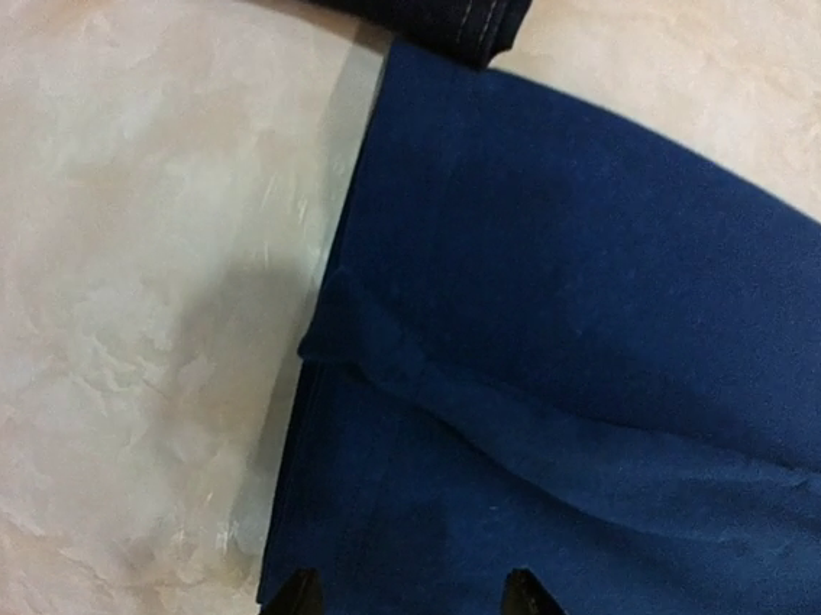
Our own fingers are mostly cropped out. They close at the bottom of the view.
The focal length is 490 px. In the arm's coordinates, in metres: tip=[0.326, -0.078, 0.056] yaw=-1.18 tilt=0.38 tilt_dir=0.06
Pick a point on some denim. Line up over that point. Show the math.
Denim: at (590, 369)
Where the gripper would land: (389, 501)
Error right in the image ~ 0.063 m
Error up in the image ~ 0.039 m
Image right, in the arm's axes = (cos(yaw), sin(yaw)) = (cos(-1.18), sin(-1.18)) = (0.381, -0.925)
Image up, in the arm's axes = (-sin(yaw), cos(yaw)) = (0.925, 0.381)
Move = error right * image right + error up * image up = 0.063 * (0.381, -0.925) + 0.039 * (0.925, 0.381) = (0.060, -0.043) m
Goal = tip + move = (0.326, -0.078) + (0.060, -0.043) = (0.386, -0.121) m
Length of the move = sqrt(0.060**2 + (-0.043)**2) = 0.074 m
Already lined up (within 0.02 m)? 0.074 >= 0.02, so no
